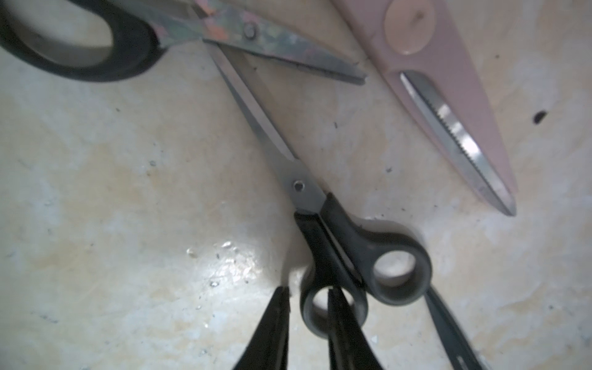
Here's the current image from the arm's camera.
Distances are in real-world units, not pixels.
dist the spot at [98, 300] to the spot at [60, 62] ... 9.0 centimetres.
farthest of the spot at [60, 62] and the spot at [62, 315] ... The spot at [62, 315].
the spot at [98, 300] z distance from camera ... 9.2 centimetres.
